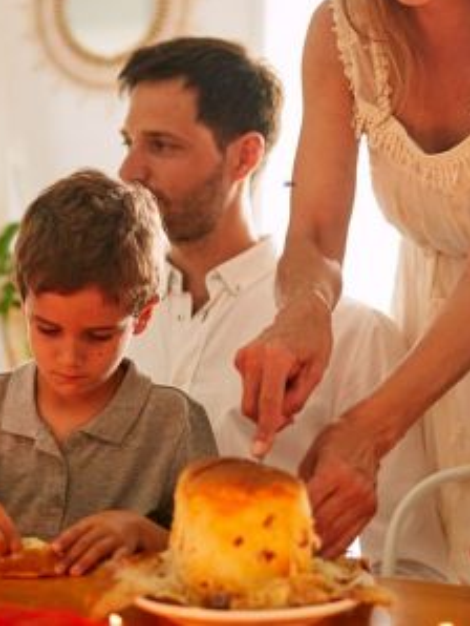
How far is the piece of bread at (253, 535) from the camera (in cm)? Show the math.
Endpoints: (167, 544), (319, 544)
Physical size ≈ 12.0 cm
Apparent size = 319 − 167 = 152 px
Focal length ≈ 1270 px
Distance from the camera = focal length × physical size / apparent size = 1270 × 12.0 / 152 = 100.3 cm
